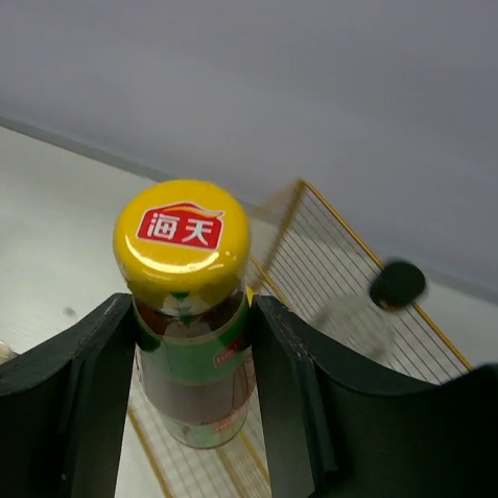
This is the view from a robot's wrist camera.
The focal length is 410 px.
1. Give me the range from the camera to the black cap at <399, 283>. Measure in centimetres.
The black cap at <399, 283> sits about 25.9cm away.
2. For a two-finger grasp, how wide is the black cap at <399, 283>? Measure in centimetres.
Somewhere near 3.5cm.
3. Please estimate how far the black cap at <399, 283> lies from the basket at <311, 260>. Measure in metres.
About 0.355m.
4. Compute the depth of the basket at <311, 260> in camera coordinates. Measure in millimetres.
Looks like 611mm.
